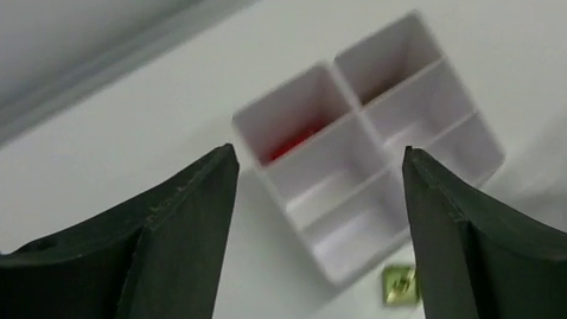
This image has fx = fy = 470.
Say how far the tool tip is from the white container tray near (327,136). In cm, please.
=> 25.1
